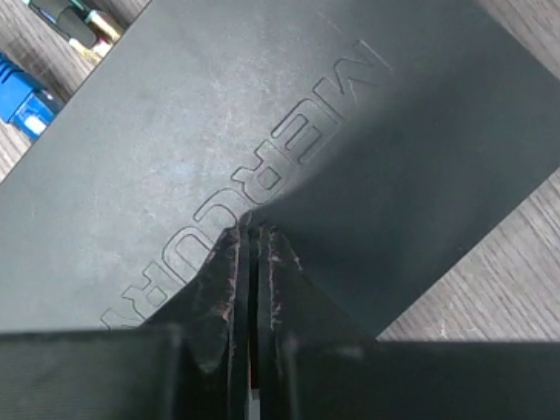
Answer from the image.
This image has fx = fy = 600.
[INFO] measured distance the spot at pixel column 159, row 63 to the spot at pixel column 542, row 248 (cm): 11.6
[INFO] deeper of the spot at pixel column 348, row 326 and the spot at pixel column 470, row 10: spot at pixel column 470, row 10
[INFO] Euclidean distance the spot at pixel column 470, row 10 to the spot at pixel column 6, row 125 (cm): 13.8
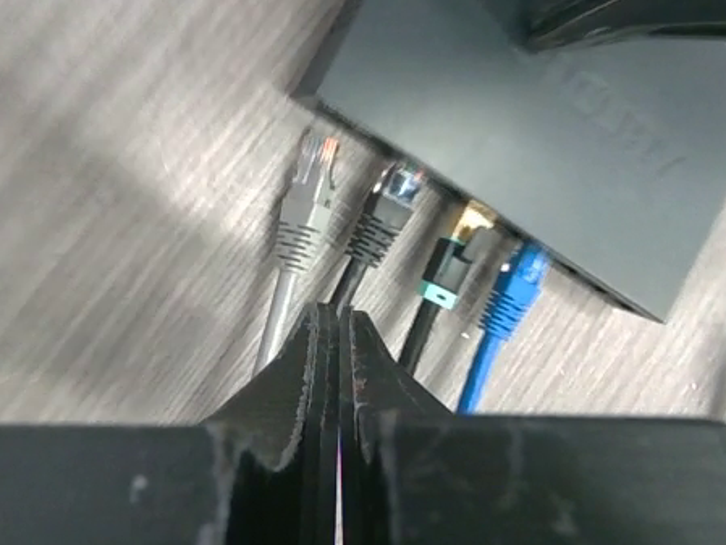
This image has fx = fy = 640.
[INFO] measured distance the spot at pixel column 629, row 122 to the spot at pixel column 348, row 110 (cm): 10.3
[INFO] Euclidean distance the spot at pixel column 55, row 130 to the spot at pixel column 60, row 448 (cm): 16.3
